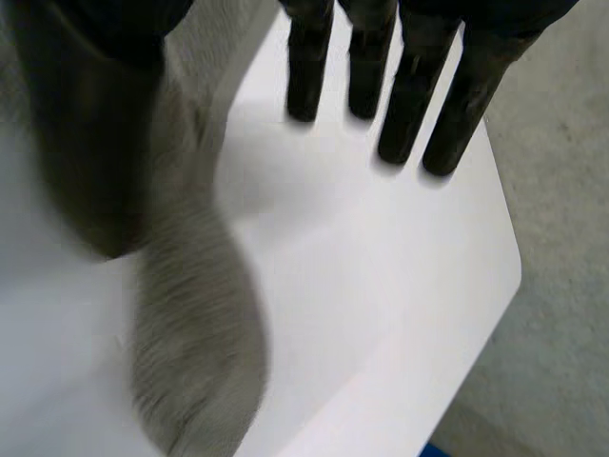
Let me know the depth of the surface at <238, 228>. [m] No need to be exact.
About 0.25 m
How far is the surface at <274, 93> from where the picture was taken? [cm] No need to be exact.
About 29 cm
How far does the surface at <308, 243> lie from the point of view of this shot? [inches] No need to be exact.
About 12 in
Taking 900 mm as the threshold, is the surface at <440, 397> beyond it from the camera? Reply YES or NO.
NO
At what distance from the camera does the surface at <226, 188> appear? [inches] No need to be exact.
About 10 in
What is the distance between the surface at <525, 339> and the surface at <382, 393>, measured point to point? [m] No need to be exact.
About 0.52 m
